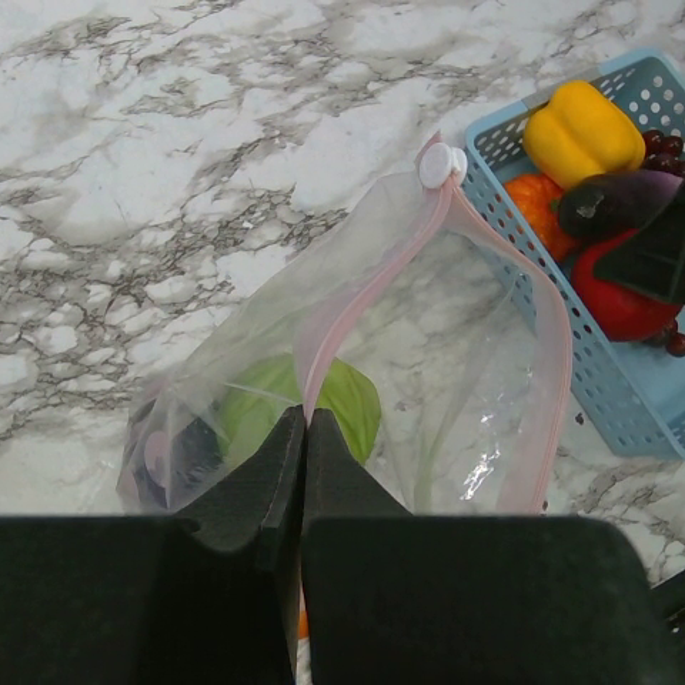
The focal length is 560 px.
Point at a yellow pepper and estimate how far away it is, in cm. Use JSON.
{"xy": [580, 136], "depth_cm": 41.9}
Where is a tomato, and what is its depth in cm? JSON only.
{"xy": [627, 314], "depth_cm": 39.0}
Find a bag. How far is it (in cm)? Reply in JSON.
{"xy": [390, 327], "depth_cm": 46.3}
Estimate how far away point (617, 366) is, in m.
0.392
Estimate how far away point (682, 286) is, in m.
0.325
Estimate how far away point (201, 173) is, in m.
0.478
